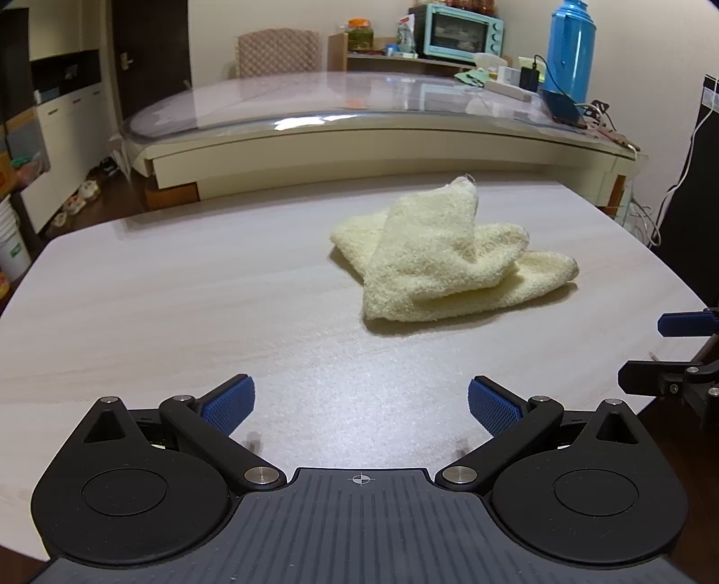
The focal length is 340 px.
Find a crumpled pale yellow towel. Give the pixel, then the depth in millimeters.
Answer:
[449, 265], 223 millimeters

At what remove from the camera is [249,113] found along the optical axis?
14.15 inches

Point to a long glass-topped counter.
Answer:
(359, 117)

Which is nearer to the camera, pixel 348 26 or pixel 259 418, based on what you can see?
pixel 259 418

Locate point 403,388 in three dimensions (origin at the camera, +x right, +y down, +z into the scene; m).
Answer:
(0.025, 0.054, 0.189)

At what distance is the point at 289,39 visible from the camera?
124.1 cm

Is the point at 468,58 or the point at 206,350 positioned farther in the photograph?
the point at 468,58

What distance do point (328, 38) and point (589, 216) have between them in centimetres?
158.8

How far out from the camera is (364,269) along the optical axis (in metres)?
0.255

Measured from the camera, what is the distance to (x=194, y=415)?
0.261 feet

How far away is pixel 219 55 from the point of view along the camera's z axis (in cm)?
128.1

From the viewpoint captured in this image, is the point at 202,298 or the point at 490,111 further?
the point at 490,111

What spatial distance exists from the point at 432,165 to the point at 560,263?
0.824 ft

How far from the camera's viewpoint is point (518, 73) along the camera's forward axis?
69.3 cm

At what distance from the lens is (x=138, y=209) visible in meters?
0.366

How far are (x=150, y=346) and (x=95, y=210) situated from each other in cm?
236.4

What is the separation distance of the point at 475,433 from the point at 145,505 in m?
0.165

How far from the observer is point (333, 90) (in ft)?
1.667

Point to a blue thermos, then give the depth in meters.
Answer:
[571, 45], 0.529 meters

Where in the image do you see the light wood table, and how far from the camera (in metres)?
(179, 314), 0.227 metres

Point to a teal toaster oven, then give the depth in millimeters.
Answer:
(454, 32), 1246 millimeters

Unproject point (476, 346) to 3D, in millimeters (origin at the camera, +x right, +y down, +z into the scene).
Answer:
(78, 35, 215)
